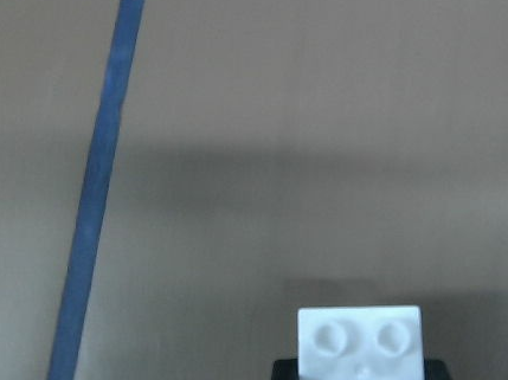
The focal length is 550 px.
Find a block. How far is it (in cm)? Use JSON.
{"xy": [359, 353], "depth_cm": 14.8}
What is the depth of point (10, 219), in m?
0.194
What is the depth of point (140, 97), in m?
0.202
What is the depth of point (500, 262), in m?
0.187
